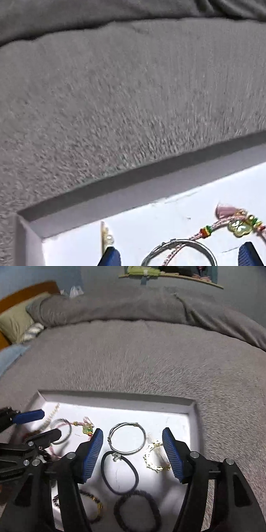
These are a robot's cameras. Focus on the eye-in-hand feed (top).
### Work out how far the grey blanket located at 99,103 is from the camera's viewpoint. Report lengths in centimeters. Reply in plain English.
The grey blanket located at 99,103 has a depth from the camera of 27.8 centimeters.

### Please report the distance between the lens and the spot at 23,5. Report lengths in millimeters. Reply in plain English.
In camera coordinates, the spot at 23,5 has a depth of 501 millimeters.

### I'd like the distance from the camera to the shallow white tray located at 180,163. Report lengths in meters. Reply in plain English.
Measured from the camera, the shallow white tray located at 180,163 is 0.162 meters away.

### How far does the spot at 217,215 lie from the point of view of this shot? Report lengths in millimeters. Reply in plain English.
The spot at 217,215 lies at roughly 157 millimeters from the camera.

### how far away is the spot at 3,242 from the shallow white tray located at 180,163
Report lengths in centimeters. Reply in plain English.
The spot at 3,242 lies at a distance from the shallow white tray located at 180,163 of about 14.3 centimeters.

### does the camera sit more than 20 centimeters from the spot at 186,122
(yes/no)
yes

